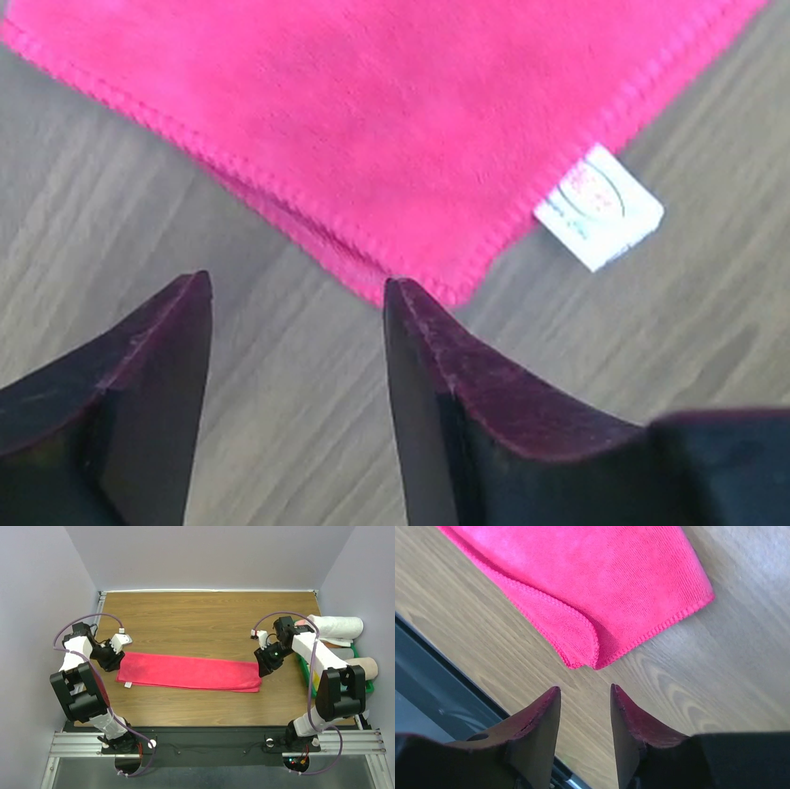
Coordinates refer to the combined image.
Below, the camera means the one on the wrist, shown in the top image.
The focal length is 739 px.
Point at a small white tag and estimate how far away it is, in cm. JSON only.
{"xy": [602, 205], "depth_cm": 19.3}
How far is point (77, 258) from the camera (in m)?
0.217
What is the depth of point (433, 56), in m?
0.183
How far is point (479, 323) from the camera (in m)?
0.219
